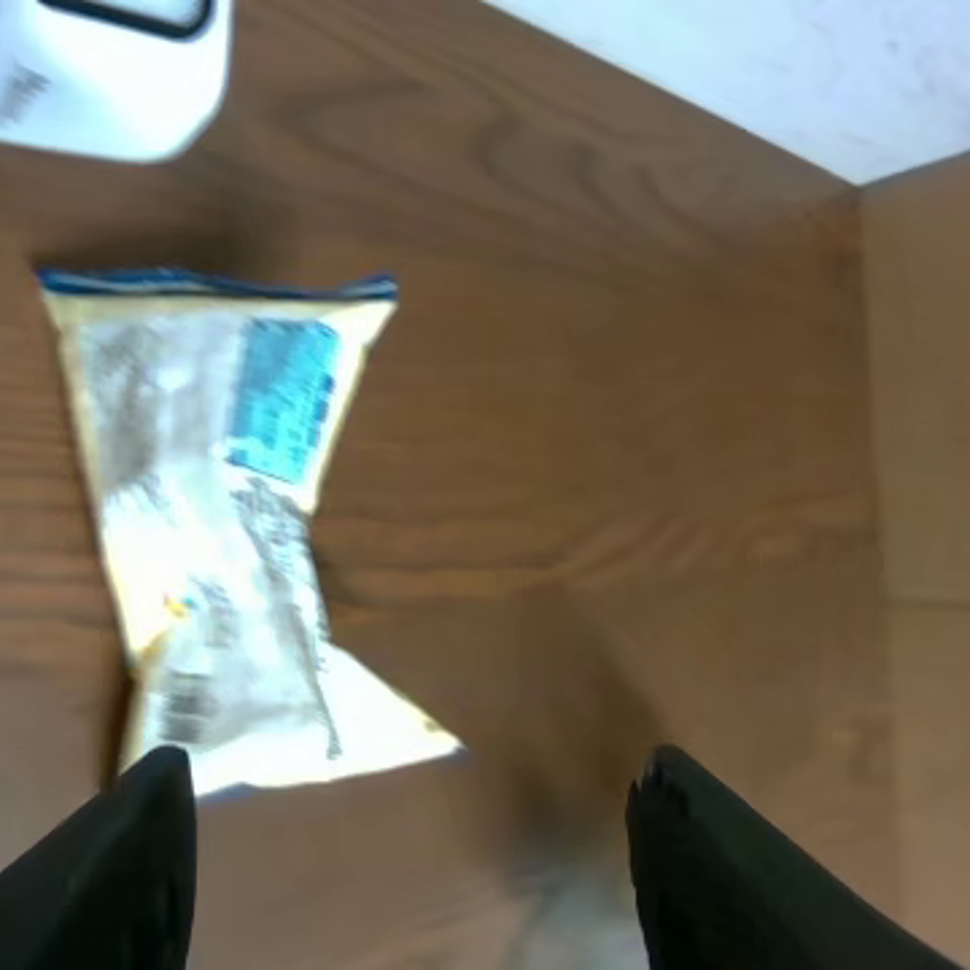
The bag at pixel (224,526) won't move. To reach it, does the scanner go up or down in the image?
Down.

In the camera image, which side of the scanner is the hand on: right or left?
Right.

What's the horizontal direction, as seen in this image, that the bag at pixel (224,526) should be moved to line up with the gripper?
Right.

